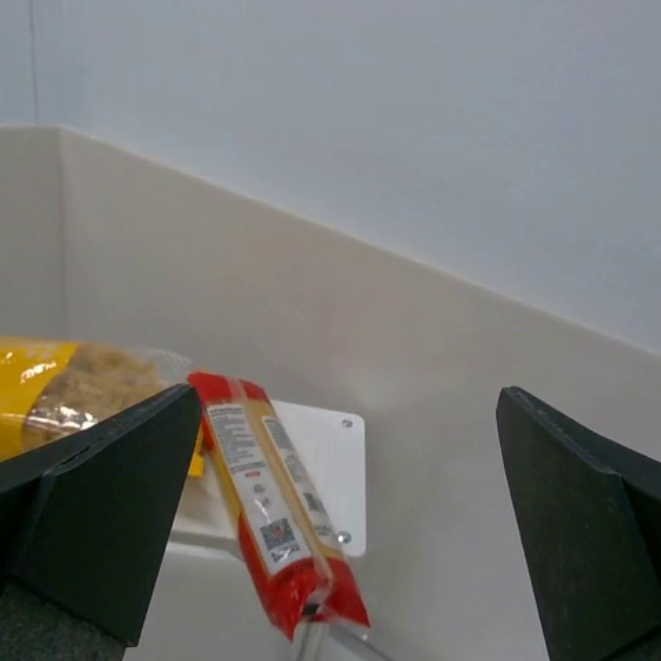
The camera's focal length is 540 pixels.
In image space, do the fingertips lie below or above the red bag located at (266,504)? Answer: Above
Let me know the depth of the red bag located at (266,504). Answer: 43.6 centimetres
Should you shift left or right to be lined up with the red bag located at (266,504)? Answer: Left
